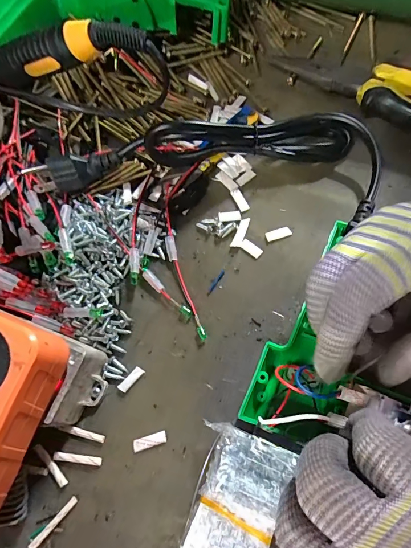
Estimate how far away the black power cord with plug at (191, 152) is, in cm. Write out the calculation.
Opposite edges: (23, 171), (373, 211)
Physical span ≈ 26.4 cm
Span in pixels = √((373 - 23)² + (211 - 171)²) = 352 px
Focal length ≈ 340 px
Depth = focal length · physical span / span in pixels = 340 · 26.4 / 352 = 25.5 cm
